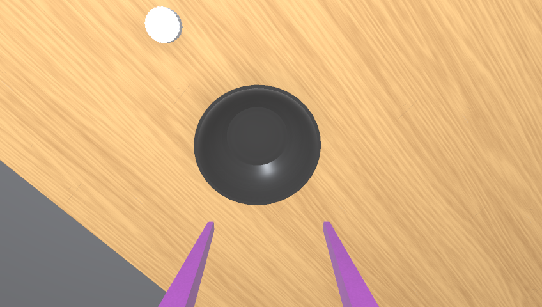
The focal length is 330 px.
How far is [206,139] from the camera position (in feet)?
1.016

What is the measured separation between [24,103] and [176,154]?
0.480ft

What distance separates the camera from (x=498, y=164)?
0.361 metres

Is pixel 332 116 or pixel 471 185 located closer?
pixel 332 116

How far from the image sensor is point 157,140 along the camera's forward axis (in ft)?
1.083

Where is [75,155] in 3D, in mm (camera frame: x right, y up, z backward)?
(-195, -2, -330)

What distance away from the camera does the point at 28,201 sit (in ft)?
4.030

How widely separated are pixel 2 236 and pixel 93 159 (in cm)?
130.7

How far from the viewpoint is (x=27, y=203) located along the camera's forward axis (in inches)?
48.42

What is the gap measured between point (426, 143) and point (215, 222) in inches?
9.52

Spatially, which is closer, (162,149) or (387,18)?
(387,18)

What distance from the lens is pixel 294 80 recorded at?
0.318 metres

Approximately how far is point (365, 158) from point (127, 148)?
9.64 inches

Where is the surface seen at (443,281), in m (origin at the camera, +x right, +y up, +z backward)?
(0.216, -0.159, -0.412)

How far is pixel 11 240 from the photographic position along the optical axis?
1.278 m

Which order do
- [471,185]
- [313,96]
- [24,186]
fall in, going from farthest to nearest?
[24,186] → [471,185] → [313,96]

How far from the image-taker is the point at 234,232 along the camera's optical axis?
14.61 inches
